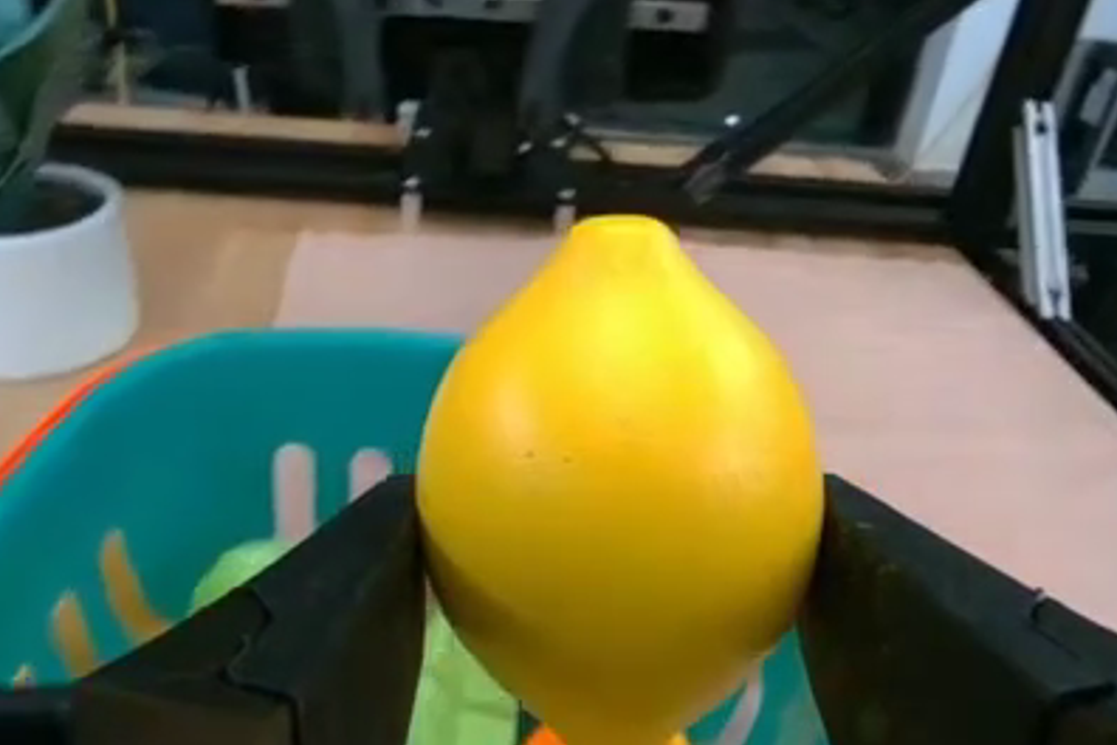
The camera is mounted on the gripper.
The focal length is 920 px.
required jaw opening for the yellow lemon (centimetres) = 4.6
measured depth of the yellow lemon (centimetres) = 8.8
